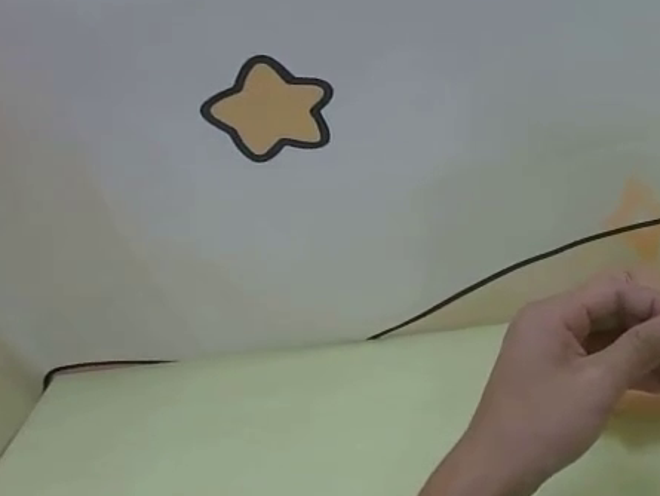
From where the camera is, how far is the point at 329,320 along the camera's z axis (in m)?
0.673

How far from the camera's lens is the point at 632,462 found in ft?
1.578

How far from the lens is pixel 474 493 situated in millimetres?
327

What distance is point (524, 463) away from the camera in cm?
32.5

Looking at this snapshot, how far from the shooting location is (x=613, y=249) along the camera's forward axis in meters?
0.564

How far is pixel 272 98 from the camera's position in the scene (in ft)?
1.745

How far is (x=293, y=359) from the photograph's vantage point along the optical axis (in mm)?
685
